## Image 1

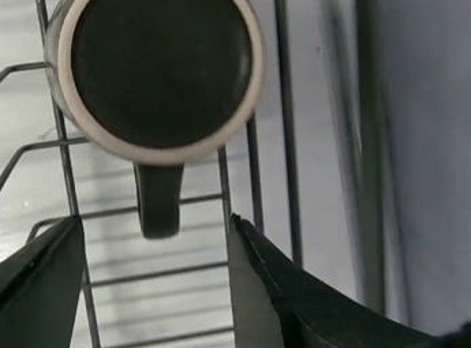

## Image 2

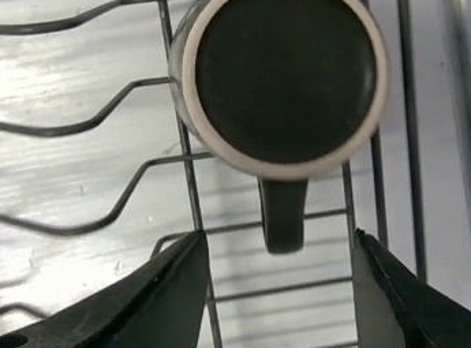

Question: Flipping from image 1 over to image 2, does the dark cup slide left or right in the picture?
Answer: right

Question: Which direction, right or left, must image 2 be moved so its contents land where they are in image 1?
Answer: left

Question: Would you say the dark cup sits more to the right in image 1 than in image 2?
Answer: no

